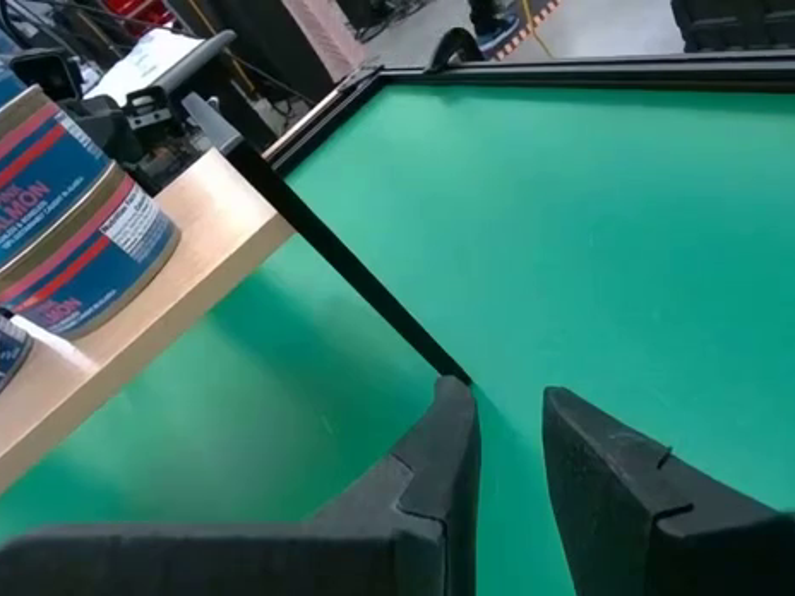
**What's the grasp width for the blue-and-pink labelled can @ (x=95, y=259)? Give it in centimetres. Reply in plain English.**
To grasp the blue-and-pink labelled can @ (x=95, y=259), the gripper must open about 4.3 centimetres.

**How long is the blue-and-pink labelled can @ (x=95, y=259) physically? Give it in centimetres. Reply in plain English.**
The estimated length of the blue-and-pink labelled can @ (x=95, y=259) is 7.7 centimetres.

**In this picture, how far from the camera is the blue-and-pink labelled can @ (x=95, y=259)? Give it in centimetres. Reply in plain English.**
In camera coordinates, the blue-and-pink labelled can @ (x=95, y=259) has a depth of 24.8 centimetres.

